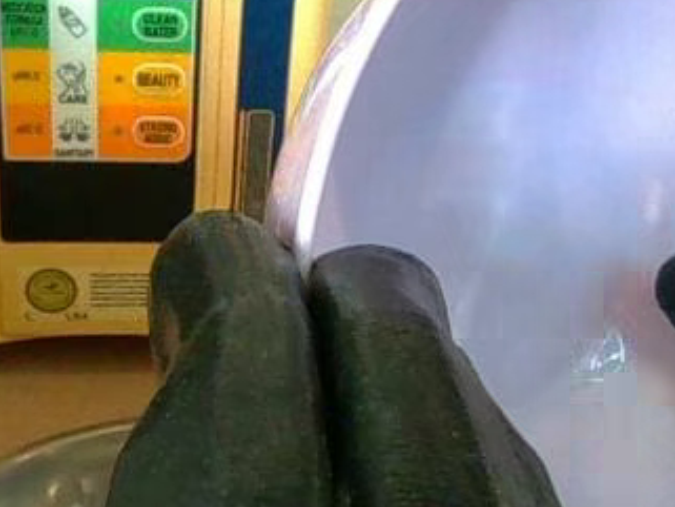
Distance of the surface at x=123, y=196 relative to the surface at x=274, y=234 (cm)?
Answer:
Going straight from the surface at x=274, y=234 to the surface at x=123, y=196 covers 20.6 cm.
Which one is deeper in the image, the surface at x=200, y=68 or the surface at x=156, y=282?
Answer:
In terms of distance to the camera, between the surface at x=156, y=282 and the surface at x=200, y=68 the larger belongs to the surface at x=200, y=68.
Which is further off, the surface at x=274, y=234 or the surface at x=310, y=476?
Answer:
Comparing the surface at x=274, y=234 with the surface at x=310, y=476, the object at greater depth is the surface at x=274, y=234.
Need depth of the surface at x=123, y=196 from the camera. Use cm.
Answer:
Relative to the camera, the surface at x=123, y=196 sits at a depth of 30.0 cm.
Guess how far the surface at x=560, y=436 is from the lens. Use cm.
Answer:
The range from the camera to the surface at x=560, y=436 is 17.9 cm.
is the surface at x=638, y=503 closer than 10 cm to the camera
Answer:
no
